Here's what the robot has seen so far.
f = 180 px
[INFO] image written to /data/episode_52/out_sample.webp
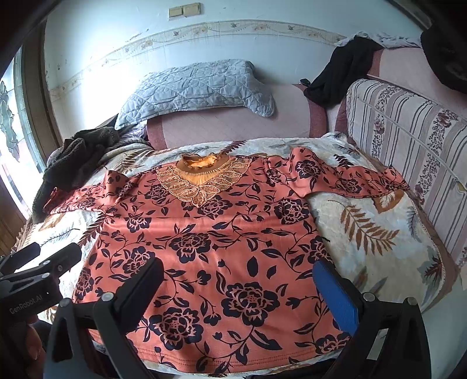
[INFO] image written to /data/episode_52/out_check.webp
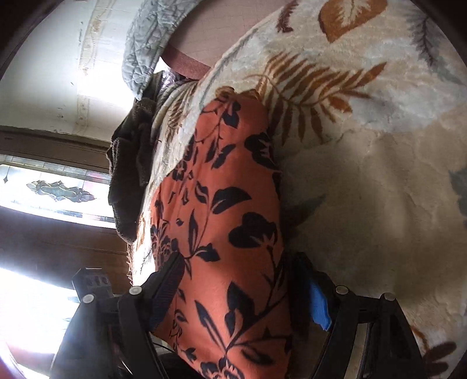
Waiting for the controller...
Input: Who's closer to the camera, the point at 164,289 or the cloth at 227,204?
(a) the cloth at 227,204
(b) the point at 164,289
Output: b
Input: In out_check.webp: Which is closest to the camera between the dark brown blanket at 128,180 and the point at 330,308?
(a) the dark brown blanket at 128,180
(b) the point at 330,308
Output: b
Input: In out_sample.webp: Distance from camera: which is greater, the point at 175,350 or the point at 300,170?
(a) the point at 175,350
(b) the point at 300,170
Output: b
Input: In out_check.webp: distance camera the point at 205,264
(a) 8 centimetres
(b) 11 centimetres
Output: b
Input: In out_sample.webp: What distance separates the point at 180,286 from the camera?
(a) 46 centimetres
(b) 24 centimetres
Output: b
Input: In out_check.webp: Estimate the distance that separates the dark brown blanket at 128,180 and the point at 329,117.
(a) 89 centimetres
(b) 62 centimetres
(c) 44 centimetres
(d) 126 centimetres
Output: b
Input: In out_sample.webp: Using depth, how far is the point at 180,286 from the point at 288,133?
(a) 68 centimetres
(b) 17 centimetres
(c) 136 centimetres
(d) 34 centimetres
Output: a
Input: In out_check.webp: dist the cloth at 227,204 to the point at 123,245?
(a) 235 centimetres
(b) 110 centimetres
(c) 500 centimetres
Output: b
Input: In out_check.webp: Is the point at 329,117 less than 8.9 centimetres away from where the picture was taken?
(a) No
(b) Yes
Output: a
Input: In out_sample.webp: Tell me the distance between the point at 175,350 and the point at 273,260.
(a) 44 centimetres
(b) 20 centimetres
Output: b
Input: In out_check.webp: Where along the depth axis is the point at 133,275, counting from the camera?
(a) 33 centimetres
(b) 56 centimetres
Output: b
